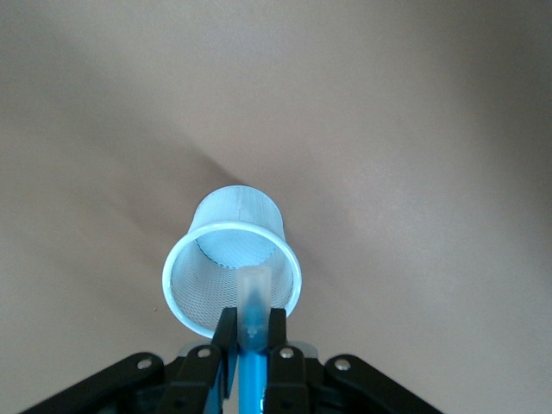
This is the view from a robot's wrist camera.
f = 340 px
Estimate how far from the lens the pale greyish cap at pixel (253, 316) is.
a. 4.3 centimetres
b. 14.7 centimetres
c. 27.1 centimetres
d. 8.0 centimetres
b
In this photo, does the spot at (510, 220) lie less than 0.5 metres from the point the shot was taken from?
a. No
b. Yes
b
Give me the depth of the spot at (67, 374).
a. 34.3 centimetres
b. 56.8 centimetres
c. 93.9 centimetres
a
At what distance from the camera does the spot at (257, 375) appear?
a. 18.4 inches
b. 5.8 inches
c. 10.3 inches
b
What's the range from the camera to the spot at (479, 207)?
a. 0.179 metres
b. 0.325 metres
b
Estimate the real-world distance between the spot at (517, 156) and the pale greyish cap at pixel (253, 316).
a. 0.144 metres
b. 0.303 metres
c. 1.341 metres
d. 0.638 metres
b
